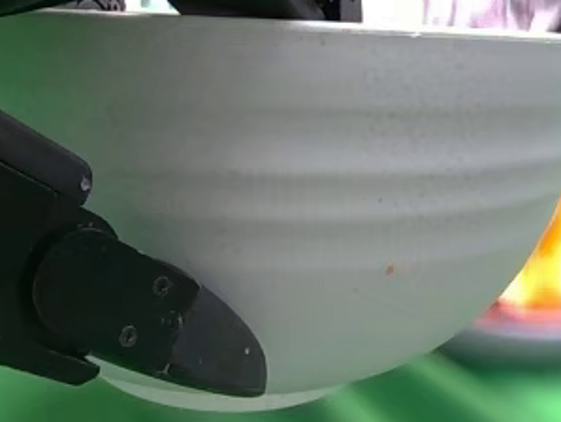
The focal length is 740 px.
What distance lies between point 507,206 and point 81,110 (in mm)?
93

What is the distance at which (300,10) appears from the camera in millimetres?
142

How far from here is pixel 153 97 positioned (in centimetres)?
13.4

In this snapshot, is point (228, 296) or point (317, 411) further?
point (317, 411)

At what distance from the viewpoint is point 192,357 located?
0.436 feet

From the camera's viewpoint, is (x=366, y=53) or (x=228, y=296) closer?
(x=366, y=53)

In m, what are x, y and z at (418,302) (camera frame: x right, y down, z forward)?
(0.031, 0.020, 0.171)

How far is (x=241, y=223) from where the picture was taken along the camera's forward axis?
0.466 feet

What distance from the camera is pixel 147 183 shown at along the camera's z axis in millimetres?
140

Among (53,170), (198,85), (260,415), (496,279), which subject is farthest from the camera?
(260,415)

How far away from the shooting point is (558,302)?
341 mm

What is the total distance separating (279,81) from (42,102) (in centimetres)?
4.6

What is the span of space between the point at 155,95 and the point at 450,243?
0.236ft

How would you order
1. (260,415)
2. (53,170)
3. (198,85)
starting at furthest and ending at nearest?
(260,415) > (198,85) > (53,170)

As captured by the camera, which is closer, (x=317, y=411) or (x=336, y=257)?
(x=336, y=257)

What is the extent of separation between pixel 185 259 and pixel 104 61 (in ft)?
0.134

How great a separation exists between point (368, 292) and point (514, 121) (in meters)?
0.047

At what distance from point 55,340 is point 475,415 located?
20.2 cm

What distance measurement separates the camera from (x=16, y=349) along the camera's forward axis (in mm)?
108

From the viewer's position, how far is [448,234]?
6.31 inches

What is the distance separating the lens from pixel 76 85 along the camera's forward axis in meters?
0.136

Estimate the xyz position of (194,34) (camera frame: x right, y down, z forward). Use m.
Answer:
(-0.015, -0.031, 0.128)

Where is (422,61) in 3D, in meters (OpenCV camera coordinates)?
(0.025, -0.027, 0.130)
